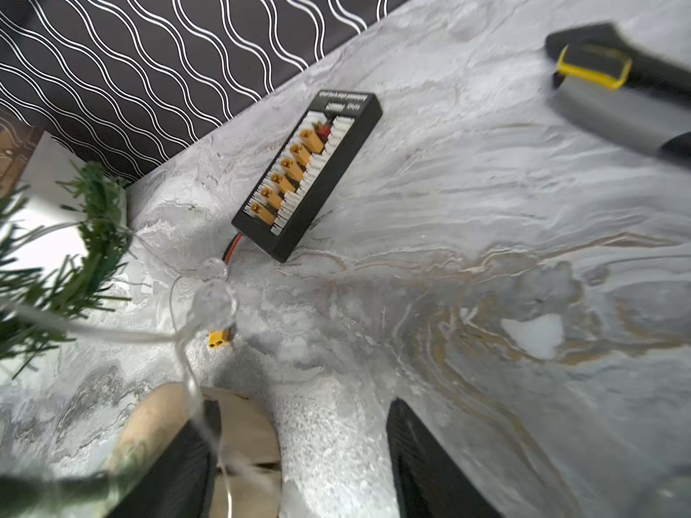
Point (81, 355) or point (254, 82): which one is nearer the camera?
point (81, 355)
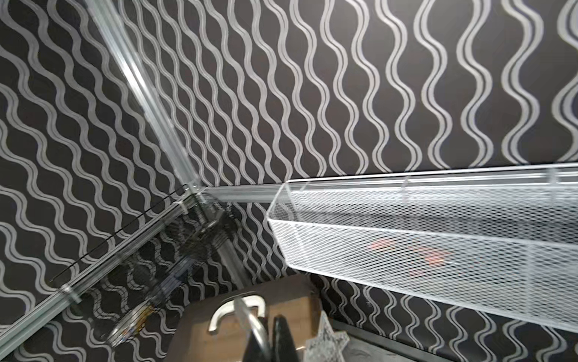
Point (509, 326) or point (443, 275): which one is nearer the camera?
point (443, 275)
